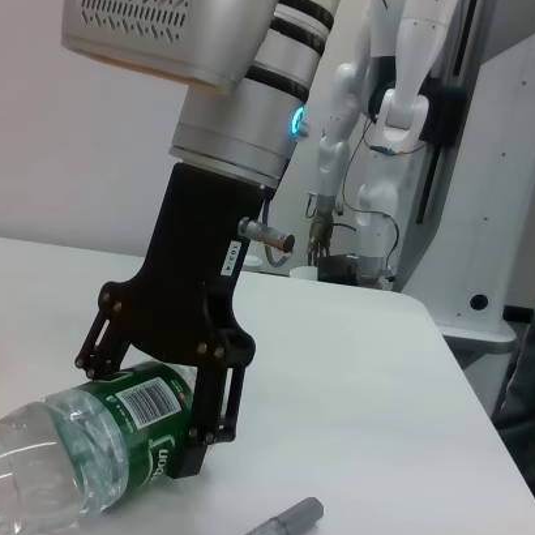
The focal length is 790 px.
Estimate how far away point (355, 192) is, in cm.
226.5
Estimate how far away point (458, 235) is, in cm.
201.8
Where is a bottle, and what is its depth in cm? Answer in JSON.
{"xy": [65, 456], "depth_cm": 34.6}
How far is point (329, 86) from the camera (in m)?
2.45
